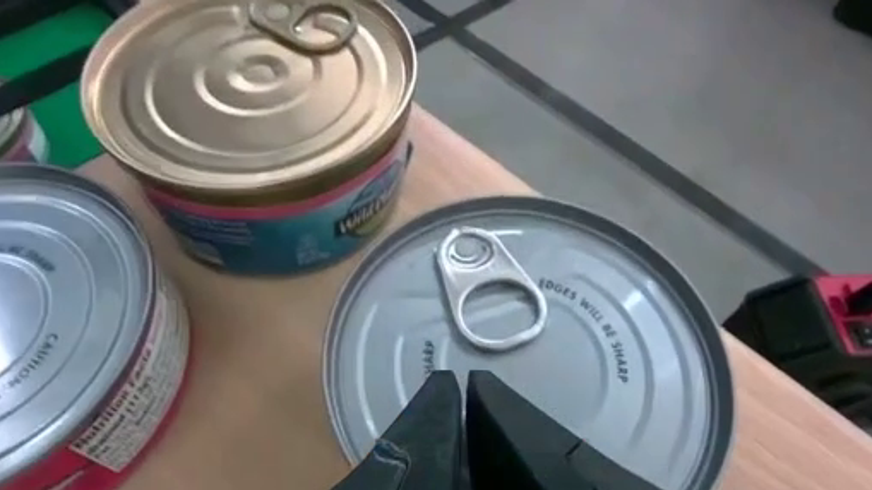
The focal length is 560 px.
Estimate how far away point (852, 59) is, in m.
1.78
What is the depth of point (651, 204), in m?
1.49
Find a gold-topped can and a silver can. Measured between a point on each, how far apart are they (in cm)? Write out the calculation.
Gold-topped can: at (247, 93), depth ≈ 14.2 cm
Silver can: at (511, 288), depth ≈ 12.7 cm
Difference in the image plane ≈ 8.2 cm
Depth difference = 14.2 - 12.7 = 1.5 cm
Straight-line distance = sqrt(difference in the image plane^2 + depth difference^2) = sqrt(8.2^2 + 1.5^2) = 8.3 cm
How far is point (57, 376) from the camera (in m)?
0.11
